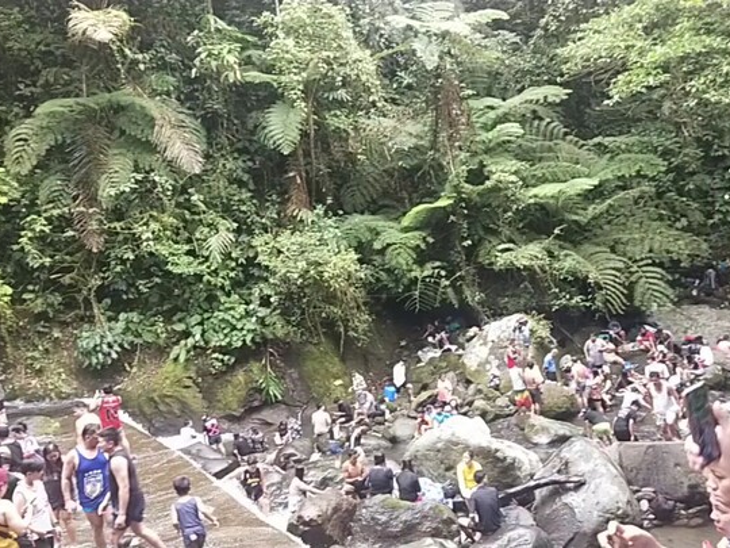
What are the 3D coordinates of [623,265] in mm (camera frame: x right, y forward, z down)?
(4983, 15680, -156)

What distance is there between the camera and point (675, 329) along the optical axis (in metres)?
15.9

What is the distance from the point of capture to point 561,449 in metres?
9.50

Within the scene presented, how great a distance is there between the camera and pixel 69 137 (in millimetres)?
13546

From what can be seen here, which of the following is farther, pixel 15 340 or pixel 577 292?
pixel 577 292

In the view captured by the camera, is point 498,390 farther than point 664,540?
Yes

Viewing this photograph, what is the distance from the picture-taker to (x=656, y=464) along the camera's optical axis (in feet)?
30.1

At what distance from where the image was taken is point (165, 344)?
44.0 ft

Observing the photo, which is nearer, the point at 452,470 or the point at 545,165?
the point at 452,470

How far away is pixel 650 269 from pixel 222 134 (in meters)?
8.69

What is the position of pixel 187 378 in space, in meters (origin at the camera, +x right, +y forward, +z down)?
(-2.83, 12.97, 1.66)

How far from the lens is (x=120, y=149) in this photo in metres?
13.6

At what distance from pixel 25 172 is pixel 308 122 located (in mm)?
5041

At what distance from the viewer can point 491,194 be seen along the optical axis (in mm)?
15770

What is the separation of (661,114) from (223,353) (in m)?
11.4

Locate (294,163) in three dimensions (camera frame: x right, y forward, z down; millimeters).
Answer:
(-1359, 15584, -2122)

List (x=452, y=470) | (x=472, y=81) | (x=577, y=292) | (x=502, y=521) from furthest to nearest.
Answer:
(x=472, y=81) > (x=577, y=292) > (x=452, y=470) > (x=502, y=521)

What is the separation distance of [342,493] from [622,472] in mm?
3208

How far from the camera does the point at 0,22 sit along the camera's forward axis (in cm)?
1486

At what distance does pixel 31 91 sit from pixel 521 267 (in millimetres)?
9522

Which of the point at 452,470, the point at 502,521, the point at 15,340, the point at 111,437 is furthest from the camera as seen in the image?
the point at 15,340

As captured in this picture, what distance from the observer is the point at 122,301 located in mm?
13790

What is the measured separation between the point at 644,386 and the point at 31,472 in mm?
9209
